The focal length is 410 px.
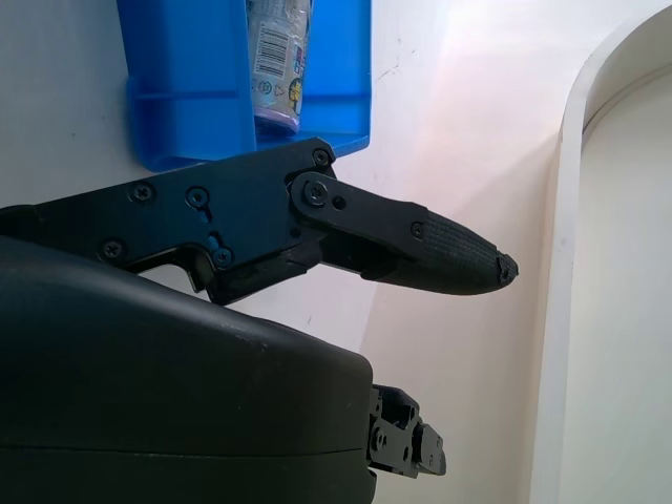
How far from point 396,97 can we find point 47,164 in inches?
16.88

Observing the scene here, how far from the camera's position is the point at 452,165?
0.600 meters

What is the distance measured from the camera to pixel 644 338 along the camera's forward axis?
19.02 inches

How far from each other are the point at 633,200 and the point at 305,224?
1.951ft

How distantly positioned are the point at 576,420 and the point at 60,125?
21.94 inches

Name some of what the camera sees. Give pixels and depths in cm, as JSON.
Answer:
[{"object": "tray", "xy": [180, 85], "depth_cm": 18.3}, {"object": "can", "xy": [278, 58], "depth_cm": 18.5}]

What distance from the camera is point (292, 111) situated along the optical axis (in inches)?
7.58

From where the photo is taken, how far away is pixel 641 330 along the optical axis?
0.487 meters

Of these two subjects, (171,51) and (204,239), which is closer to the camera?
(204,239)

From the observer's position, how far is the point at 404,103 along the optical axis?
548 millimetres

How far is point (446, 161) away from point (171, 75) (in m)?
0.482

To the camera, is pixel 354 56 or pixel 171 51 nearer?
pixel 171 51

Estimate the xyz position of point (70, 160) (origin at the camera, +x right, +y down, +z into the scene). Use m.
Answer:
(-0.118, -0.040, 0.176)

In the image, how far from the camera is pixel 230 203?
0.079m

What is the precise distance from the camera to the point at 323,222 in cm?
8.4

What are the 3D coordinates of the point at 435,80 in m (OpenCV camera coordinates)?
(0.143, -0.272, 0.648)

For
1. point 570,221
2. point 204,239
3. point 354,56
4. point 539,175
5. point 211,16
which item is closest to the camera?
point 204,239

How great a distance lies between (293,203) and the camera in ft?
0.271
